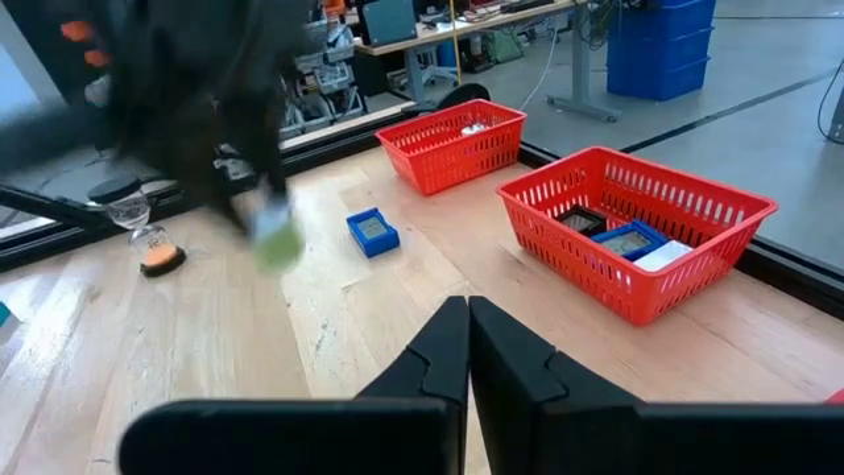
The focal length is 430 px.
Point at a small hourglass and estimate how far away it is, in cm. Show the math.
Position in the image: (119, 195)
Endpoints: (108, 180), (170, 269)
Size in the image = √((170 - 108)² + (269 - 180)²) = 108 px
True size ≈ 10.5 cm
Distance = focal length × true size / size in the image = 430 × 10.5 / 108 = 41.8 cm
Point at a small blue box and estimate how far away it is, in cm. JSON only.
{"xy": [376, 236], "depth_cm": 40.1}
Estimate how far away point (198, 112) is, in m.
0.205
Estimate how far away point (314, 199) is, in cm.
53.7
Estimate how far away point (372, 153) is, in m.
0.634
